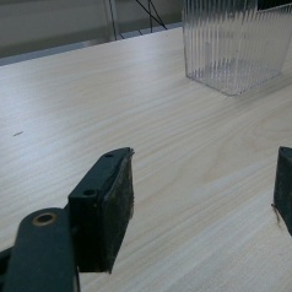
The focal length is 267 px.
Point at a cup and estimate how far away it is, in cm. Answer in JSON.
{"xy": [237, 42], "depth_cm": 25.2}
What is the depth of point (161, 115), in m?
0.266
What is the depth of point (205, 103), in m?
0.284
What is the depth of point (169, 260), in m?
0.146
